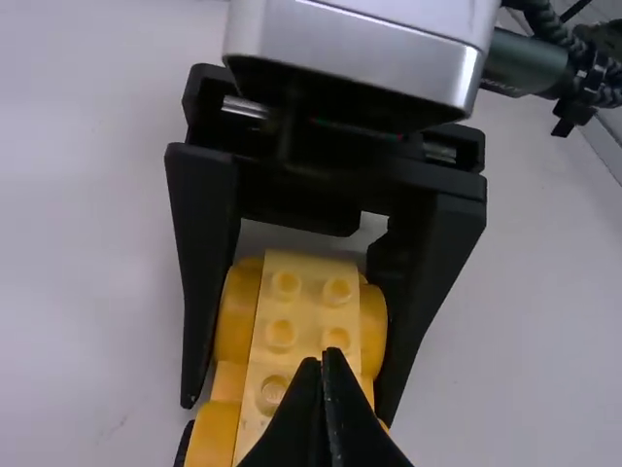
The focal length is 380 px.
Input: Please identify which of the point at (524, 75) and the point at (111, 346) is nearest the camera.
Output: The point at (524, 75)
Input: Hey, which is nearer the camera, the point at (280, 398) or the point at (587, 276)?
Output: The point at (280, 398)
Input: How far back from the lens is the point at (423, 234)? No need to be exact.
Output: 116 millimetres
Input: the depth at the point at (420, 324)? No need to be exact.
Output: 120 millimetres
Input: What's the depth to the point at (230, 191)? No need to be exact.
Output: 108 millimetres
